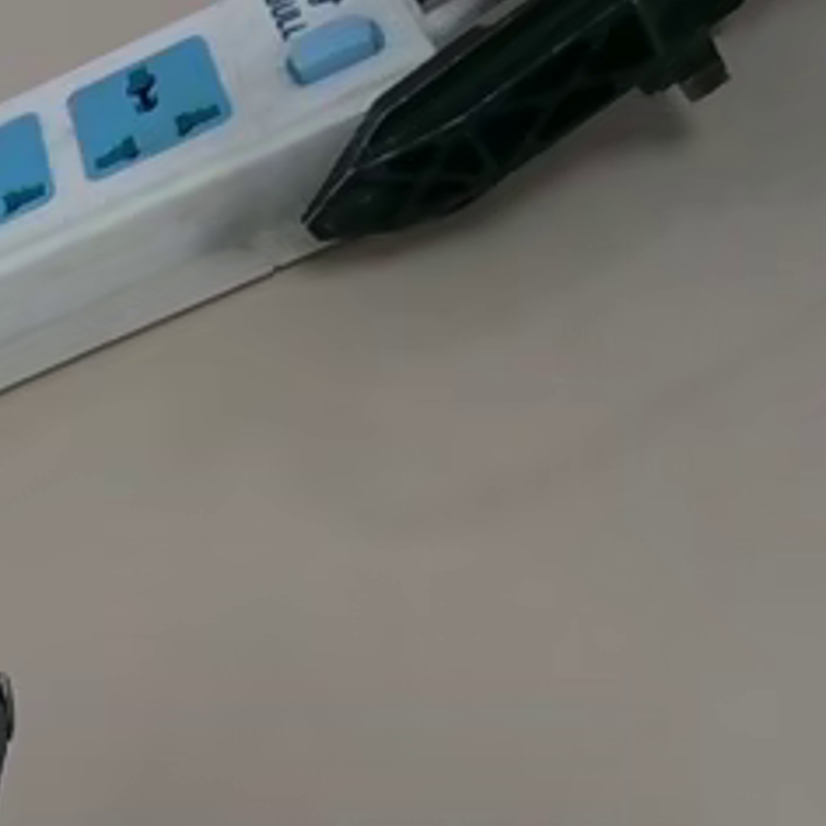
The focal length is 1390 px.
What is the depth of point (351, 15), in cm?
28.5
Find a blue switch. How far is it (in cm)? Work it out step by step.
Position in the image: (334, 47)
Edge pixels: (289, 68), (376, 25)
Apparent span = sqrt((376 - 289)**2 + (68 - 25)**2) = 97 px
Real span ~ 2.0 cm
Distance from the camera = focal length * real span / apparent span = 1390 * 2.0 / 97 = 28.7 cm
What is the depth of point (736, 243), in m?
0.27
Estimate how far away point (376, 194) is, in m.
0.28
